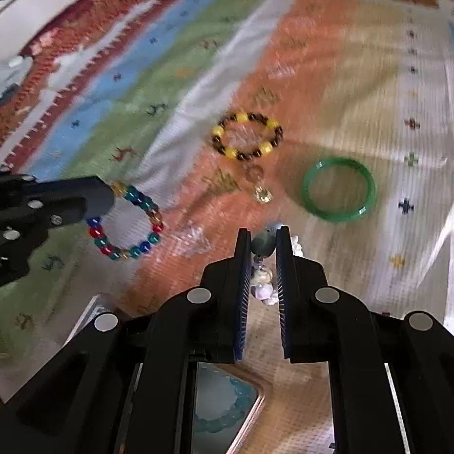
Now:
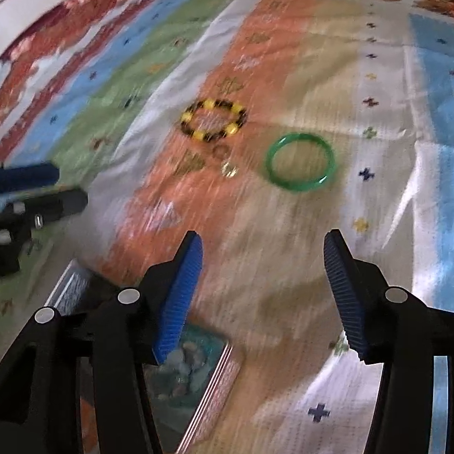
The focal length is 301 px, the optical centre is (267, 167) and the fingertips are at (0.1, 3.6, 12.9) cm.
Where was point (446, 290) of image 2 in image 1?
out of view
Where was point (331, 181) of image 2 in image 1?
[369, 212]
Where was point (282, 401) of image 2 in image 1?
[306, 435]
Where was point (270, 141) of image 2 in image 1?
[307, 164]
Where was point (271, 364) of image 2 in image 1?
[297, 400]
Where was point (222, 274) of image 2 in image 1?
[254, 307]
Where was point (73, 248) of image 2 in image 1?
[97, 269]
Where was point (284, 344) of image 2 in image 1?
[313, 381]
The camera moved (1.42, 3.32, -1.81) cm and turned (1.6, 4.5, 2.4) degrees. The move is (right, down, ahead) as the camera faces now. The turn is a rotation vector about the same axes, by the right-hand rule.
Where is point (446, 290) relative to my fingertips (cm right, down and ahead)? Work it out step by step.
Same point in image 1: out of view, so can't triangulate
Estimated depth ≈ 22.0 cm
Right of the camera ≈ 16.2 cm
Down from the camera ≈ 11.1 cm
From the fingertips = (right, down, depth) − fingertips = (16.2, 11.1, 22.0) − (0.1, 3.6, 12.9) = (16.1, 7.5, 9.1) cm
Between the fingers? no
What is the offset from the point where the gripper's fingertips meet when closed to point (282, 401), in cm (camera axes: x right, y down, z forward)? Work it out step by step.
Same point in image 1: (306, 435)
Lens distortion: too large to triangulate
Estimated depth ≈ 17.2 cm
Right of the camera ≈ 1.1 cm
Down from the camera ≈ 17.2 cm
From the fingertips = (right, down, depth) − fingertips = (1.1, 17.2, 17.2) − (0.1, 3.6, 12.9) = (1.0, 13.6, 4.3) cm
Between the fingers? no
